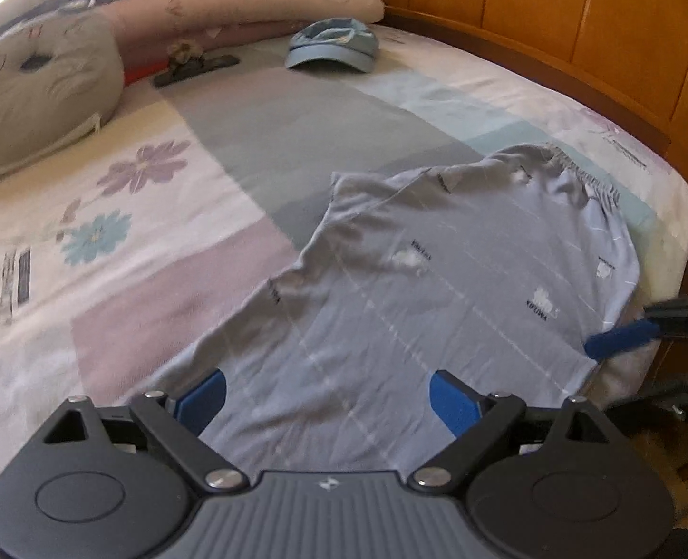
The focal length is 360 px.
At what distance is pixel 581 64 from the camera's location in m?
0.541

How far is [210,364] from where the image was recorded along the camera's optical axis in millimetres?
178

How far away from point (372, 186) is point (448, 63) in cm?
53.7

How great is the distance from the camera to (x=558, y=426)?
0.074 metres

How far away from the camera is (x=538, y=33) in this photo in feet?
1.915

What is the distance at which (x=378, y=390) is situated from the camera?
179 millimetres

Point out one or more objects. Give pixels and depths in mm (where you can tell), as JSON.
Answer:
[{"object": "blue cap", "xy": [333, 52], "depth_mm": 506}, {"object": "patchwork bed sheet", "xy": [142, 236], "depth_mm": 254}, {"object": "round grey cushion", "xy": [42, 98]}, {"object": "light grey-blue shorts", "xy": [427, 303], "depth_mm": 218}]

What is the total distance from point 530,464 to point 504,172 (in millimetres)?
323

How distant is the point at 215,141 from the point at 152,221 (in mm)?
137

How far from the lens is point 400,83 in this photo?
0.500m

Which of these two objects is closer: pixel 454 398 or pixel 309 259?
pixel 454 398

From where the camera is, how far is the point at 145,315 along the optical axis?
20.5 cm

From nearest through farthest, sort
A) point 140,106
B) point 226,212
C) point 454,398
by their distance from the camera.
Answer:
1. point 454,398
2. point 226,212
3. point 140,106

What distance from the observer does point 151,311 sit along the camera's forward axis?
0.207 metres

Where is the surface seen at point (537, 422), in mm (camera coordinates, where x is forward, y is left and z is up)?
(83, -55, -39)

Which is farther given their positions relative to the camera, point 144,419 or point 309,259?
point 309,259

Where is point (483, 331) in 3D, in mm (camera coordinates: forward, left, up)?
(206, -87, -31)

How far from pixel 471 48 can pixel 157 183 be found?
83.5 cm
